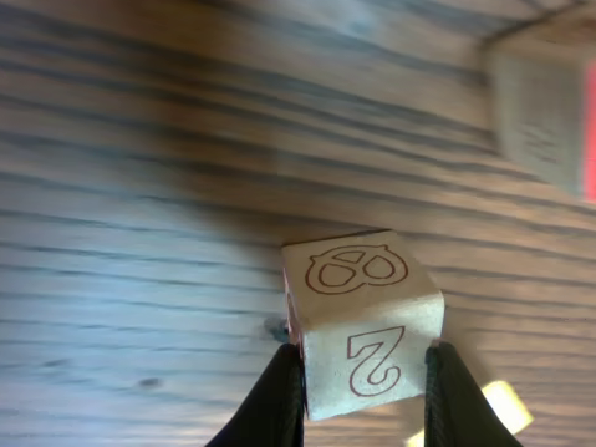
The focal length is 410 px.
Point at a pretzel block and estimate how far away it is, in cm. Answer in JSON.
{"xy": [366, 305], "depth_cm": 8.2}
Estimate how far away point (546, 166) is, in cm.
8.8
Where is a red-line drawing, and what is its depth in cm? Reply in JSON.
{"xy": [372, 382], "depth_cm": 8.8}
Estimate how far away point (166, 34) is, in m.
0.072
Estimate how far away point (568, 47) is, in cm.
7.3
